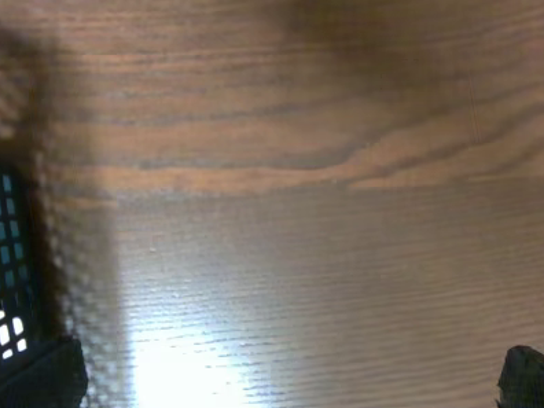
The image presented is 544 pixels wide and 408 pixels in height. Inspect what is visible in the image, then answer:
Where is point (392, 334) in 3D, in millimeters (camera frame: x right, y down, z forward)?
(76, 83, 278)

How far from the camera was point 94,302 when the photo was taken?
0.271m

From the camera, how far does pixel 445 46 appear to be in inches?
10.74

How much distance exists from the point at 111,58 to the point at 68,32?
29 millimetres

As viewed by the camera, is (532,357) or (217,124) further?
(217,124)

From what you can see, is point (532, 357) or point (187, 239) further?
point (187, 239)

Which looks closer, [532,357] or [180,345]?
[532,357]

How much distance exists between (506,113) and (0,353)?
0.309 meters

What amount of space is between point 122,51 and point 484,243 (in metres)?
0.251

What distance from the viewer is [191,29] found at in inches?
10.53

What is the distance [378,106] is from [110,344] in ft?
0.717

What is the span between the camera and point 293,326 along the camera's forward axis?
0.276 meters

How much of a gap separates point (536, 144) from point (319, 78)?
14.5 cm

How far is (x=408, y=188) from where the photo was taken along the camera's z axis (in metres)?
0.275

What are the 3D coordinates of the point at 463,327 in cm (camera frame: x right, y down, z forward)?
(12.3, 7.9, 27.9)

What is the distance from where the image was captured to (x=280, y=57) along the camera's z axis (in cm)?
27.0

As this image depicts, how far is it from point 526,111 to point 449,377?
0.176 m

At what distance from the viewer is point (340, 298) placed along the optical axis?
276 millimetres

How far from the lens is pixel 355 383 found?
27.8 centimetres

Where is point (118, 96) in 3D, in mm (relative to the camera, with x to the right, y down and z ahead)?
(-90, -63, 267)

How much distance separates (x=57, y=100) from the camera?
0.266m
